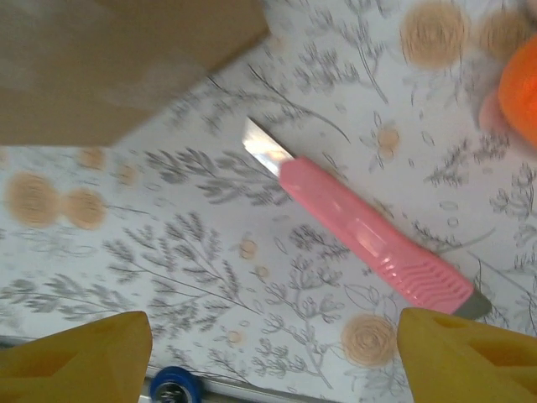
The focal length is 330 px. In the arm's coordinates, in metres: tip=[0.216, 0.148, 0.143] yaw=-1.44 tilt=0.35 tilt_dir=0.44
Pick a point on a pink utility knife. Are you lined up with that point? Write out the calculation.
Pink utility knife: at (431, 285)
Going straight down, the gripper lands at: (293, 233)
Gap right in the image: about 0.087 m
Gap up in the image: about -0.030 m
Image right, in the arm's axes = (cos(yaw), sin(yaw)) = (cos(-1.44), sin(-1.44)) = (0.130, -0.991)
Image up, in the arm's axes = (-sin(yaw), cos(yaw)) = (0.991, 0.130)
Move = gap right * image right + gap up * image up = 0.087 * (0.130, -0.991) + (-0.030) * (0.991, 0.130) = (-0.018, -0.090) m
New position = tip + move = (0.216, 0.148) + (-0.018, -0.090) = (0.198, 0.058) m
Distance to move = sqrt((-0.018)^2 + (-0.090)^2) = 0.092 m
Lined up (within 0.02 m)? 0.092 >= 0.02, so no
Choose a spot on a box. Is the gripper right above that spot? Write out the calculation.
Box: at (90, 67)
Going straight down, the gripper lands at: (293, 233)
Gap right in the image: about -0.075 m
Gap up in the image: about 0.086 m
Image right, in the arm's axes = (cos(yaw), sin(yaw)) = (cos(-1.44), sin(-1.44)) = (0.130, -0.991)
Image up, in the arm's axes = (-sin(yaw), cos(yaw)) = (0.991, 0.130)
Move = gap right * image right + gap up * image up = -0.075 * (0.130, -0.991) + 0.086 * (0.991, 0.130) = (0.075, 0.086) m
New position = tip + move = (0.216, 0.148) + (0.075, 0.086) = (0.291, 0.234) m
Distance to move = sqrt(0.075^2 + 0.086^2) = 0.114 m
Lined up (within 0.02 m)? 0.114 >= 0.02, so no
